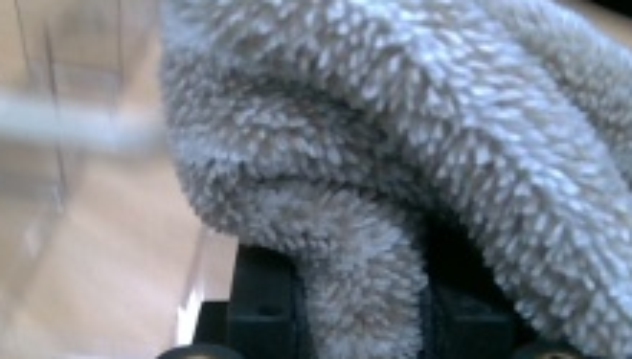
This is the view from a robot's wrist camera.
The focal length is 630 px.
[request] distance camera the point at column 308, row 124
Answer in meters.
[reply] 0.078m
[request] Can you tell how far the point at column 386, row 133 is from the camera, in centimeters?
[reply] 7.7cm
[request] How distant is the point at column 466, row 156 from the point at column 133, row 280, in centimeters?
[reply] 16.6cm
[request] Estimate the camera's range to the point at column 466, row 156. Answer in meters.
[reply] 0.072m
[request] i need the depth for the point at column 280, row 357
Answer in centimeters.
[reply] 7.3cm
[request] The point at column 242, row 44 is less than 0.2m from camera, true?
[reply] yep
